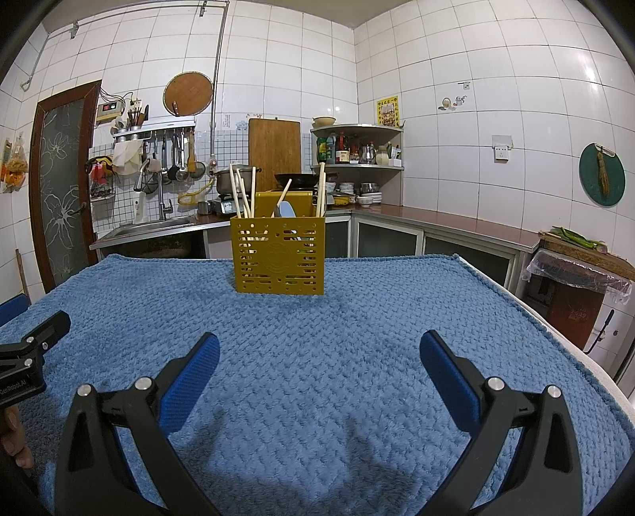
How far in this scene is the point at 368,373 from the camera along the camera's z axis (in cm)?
22.7

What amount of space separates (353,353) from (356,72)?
259.3 centimetres

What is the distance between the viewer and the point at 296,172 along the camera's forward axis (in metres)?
1.842

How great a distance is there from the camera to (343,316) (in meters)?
0.336

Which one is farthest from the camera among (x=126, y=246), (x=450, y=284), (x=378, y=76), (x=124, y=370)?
(x=378, y=76)

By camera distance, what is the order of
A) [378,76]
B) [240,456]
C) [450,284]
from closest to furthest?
1. [240,456]
2. [450,284]
3. [378,76]

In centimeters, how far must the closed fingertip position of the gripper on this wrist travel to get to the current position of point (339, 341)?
16.5

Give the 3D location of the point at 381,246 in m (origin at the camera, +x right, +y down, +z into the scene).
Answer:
(0.372, -0.086, 1.401)

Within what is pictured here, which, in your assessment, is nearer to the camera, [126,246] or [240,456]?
[240,456]

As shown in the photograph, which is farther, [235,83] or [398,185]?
[398,185]

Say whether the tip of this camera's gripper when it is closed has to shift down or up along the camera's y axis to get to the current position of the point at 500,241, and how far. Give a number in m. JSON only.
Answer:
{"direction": "up", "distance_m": 0.113}

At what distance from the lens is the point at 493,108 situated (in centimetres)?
101.1

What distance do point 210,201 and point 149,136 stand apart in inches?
25.14

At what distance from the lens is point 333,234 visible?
1513 millimetres

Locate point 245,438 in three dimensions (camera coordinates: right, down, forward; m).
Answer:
(-0.058, 0.142, 0.151)

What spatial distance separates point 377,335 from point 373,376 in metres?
0.074

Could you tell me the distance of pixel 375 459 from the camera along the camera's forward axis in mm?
134

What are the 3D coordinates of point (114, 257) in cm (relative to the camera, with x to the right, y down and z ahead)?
(-61.1, -1.2, 54.3)

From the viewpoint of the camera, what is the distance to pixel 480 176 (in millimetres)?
1252

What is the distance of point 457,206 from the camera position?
57.33 inches

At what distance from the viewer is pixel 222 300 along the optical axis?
37.2cm

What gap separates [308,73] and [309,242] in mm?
2051

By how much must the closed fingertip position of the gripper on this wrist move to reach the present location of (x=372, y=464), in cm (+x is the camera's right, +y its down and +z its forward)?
(3.9, 11.2, 0.0)

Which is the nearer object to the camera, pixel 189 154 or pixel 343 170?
pixel 189 154

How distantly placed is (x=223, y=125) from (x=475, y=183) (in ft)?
5.811

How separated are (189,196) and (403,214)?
1372 millimetres

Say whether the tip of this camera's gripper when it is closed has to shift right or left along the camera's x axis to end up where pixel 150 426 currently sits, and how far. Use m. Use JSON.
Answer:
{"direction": "left", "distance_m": 0.045}
